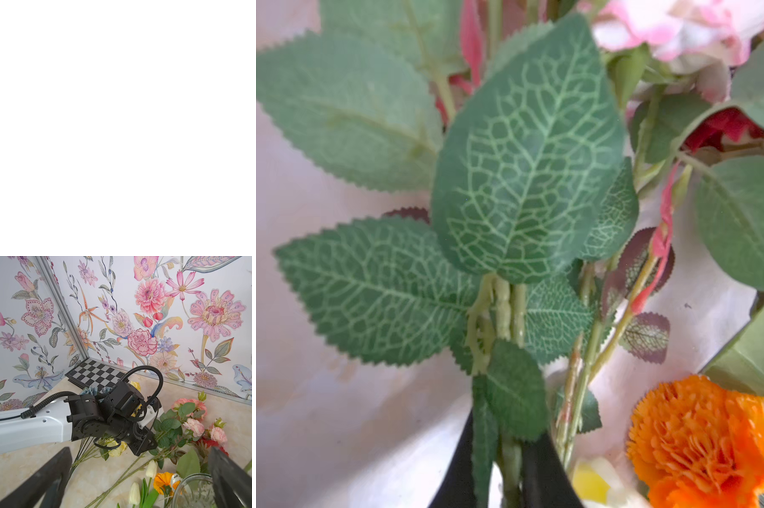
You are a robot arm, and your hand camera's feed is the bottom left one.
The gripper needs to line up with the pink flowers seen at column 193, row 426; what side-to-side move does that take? 0.152 m to the right
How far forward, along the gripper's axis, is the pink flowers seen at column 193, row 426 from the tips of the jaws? about 0.241 m
